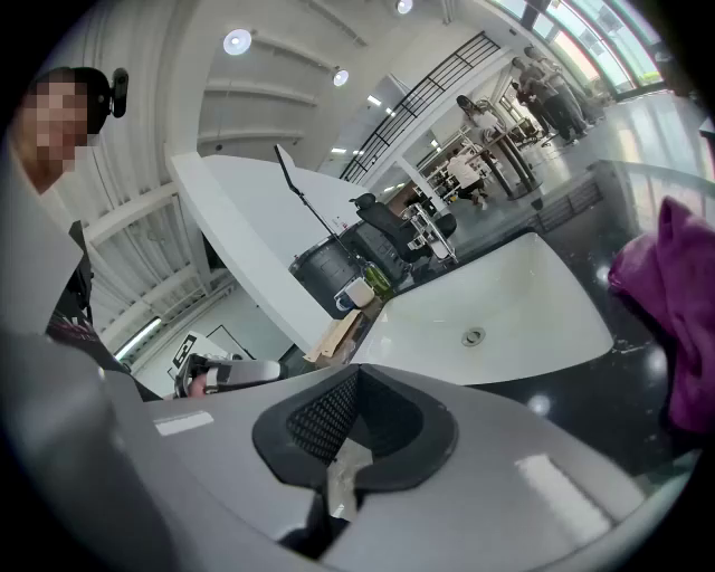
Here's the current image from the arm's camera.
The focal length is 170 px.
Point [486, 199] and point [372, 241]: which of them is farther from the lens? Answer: point [486, 199]
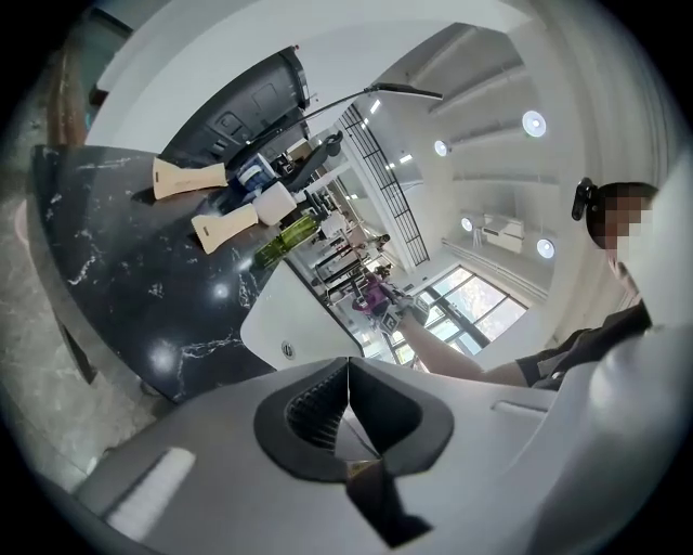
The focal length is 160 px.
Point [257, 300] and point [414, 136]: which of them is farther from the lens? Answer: point [414, 136]
